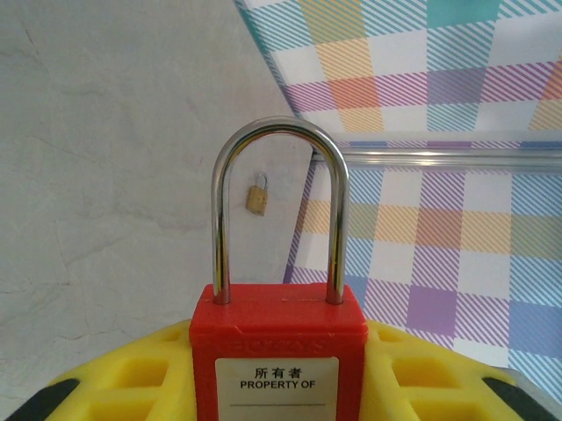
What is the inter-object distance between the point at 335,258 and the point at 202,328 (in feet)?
0.112

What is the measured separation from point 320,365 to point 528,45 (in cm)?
60.7

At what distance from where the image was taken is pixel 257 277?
630 millimetres

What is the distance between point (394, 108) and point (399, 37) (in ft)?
0.575

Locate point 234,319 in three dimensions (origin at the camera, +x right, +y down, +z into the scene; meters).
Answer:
(-0.009, 0.024, 0.076)

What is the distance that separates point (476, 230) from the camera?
70.8cm

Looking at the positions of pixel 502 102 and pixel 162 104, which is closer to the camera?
pixel 162 104

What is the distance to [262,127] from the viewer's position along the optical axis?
79 millimetres

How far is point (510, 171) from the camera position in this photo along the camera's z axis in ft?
2.369

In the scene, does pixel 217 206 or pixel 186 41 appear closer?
pixel 217 206

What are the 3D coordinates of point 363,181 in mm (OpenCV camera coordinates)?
(215, -75, 844)

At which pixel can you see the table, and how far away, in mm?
(105,175), 327 mm

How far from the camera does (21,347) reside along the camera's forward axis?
0.270 meters

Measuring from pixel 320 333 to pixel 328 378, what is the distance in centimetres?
1.1

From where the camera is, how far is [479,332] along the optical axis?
0.641 metres

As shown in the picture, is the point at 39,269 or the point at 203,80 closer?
the point at 39,269

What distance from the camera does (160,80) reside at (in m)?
0.379

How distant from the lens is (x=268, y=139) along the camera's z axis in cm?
62.1

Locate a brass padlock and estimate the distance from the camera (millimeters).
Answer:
(256, 199), 576 millimeters
